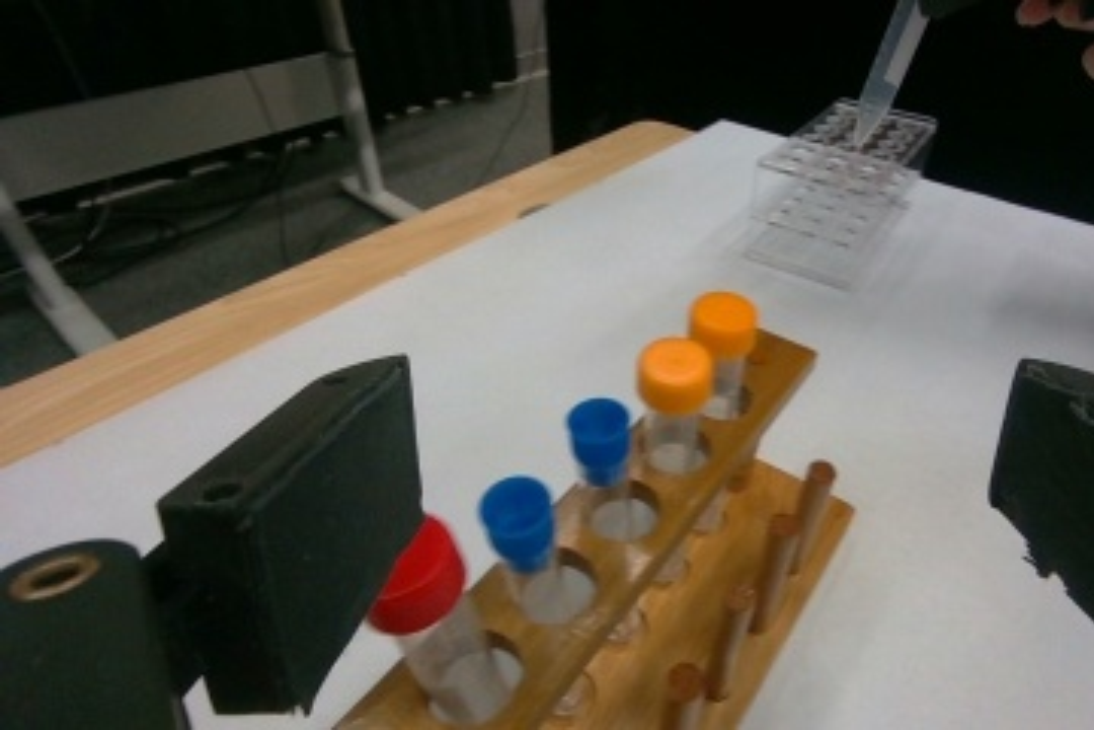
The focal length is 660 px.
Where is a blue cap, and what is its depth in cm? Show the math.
Pixel: (518, 512)
Opposite edges: (516, 476), (516, 570)
Size in pixels = 570 - 476 = 94 px
Physical size ≈ 2.1 cm
Distance = focal length * physical size / size in pixels = 660 * 2.1 / 94 = 14.7 cm
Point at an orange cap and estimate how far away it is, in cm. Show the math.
Pixel: (673, 366)
Opposite edges: (639, 375), (712, 375)
Size in pixels = 712 - 639 = 73 px
Physical size ≈ 2.0 cm
Distance = focal length * physical size / size in pixels = 660 * 2.0 / 73 = 18.1 cm
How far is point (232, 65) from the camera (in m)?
1.80
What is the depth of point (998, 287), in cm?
45.6
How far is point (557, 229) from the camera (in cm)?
49.5
